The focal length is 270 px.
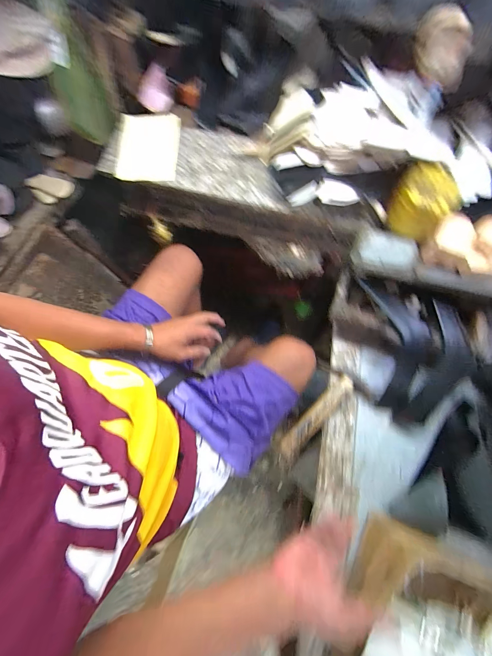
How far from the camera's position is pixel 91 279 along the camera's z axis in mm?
830

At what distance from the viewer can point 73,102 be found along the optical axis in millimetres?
608

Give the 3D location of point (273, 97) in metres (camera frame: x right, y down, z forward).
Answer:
(0.059, -0.491, 0.567)

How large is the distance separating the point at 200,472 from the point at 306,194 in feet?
1.791

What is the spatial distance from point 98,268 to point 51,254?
0.159 meters

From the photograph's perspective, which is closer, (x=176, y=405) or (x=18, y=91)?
(x=176, y=405)

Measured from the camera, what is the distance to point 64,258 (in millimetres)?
724

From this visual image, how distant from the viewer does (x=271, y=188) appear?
551 millimetres

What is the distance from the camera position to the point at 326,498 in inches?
20.60

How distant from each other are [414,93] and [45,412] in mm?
790

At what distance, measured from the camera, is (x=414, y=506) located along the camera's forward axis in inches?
19.39

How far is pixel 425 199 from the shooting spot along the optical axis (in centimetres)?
43.7

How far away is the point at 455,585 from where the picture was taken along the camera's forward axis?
16.61 inches

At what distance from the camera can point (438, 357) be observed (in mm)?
541

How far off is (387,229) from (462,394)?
1.200 ft

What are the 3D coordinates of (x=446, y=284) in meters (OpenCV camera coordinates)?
(0.374, -0.080, 0.496)

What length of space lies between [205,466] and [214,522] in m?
0.601

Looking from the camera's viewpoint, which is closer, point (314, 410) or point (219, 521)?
point (314, 410)

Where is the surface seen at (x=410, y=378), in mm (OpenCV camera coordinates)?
(352, 108, 571)

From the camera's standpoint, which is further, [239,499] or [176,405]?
[239,499]

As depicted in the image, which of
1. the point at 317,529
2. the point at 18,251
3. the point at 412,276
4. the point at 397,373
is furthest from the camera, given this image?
the point at 18,251

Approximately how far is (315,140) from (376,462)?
0.650 meters

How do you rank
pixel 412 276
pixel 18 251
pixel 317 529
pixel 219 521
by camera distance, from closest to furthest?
pixel 317 529
pixel 412 276
pixel 18 251
pixel 219 521
